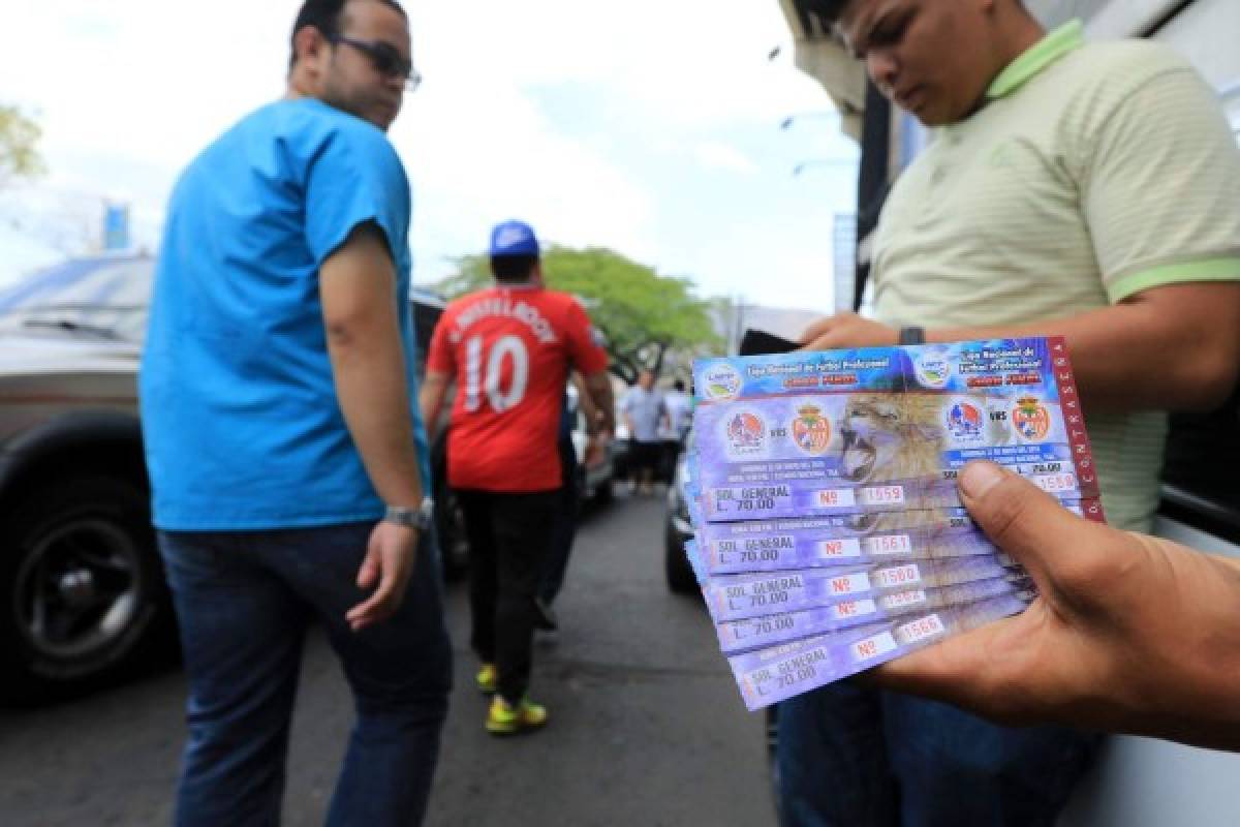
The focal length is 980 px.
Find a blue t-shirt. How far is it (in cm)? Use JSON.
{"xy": [266, 323], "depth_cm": 152.5}
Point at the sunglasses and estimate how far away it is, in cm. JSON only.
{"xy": [383, 60], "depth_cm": 167.2}
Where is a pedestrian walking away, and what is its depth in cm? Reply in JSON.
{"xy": [510, 448], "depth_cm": 289.2}
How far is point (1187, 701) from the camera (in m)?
0.827
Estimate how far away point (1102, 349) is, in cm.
109.6
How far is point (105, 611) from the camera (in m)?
3.007
